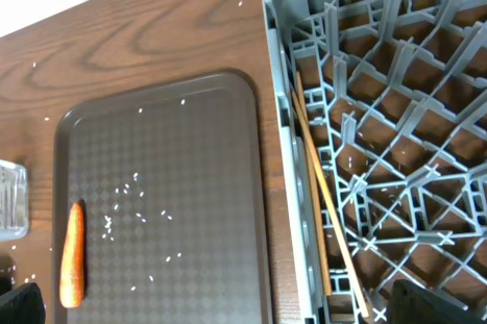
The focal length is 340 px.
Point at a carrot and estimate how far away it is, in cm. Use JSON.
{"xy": [71, 282], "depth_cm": 43.9}
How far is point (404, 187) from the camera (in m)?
0.333
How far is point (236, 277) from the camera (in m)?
0.389
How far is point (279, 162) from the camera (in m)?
0.390
